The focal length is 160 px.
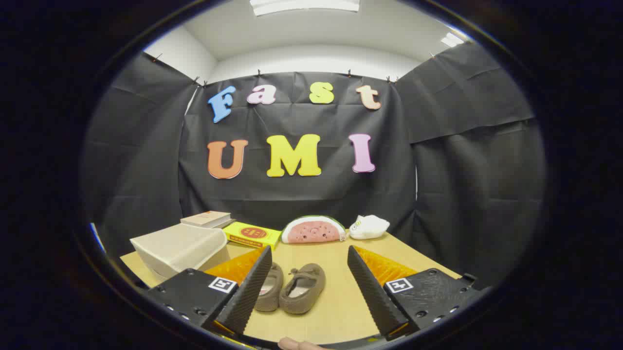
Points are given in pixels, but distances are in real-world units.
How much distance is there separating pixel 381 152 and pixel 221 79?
1.726 meters

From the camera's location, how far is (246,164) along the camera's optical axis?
1007 millimetres

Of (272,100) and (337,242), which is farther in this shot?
(272,100)

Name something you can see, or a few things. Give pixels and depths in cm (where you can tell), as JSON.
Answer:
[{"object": "storage box", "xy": [177, 250]}, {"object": "watermelon-slice cushion", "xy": [314, 230], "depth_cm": 65.7}, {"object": "yellow carton", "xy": [252, 235], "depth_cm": 63.0}, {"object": "wooden table", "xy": [340, 311]}, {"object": "book", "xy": [207, 218], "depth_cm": 63.5}]

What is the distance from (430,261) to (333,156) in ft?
2.911

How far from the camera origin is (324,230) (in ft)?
2.172

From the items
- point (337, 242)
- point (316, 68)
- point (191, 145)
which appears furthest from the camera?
point (316, 68)

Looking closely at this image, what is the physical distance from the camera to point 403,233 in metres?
0.997

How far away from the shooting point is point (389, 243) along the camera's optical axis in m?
0.590

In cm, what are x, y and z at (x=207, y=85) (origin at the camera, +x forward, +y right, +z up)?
(101.4, -112.9, 109.8)

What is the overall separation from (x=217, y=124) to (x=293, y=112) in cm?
64.2

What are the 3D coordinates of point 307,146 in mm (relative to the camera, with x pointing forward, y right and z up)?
(1031, -59, 238)

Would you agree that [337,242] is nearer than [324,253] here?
No

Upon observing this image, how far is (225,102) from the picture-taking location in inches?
40.48

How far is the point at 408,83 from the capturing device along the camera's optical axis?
2.949ft

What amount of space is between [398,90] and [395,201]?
3.643ft

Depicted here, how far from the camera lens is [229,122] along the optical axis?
1026 mm

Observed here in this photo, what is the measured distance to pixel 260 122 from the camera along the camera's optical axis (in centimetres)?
103.0
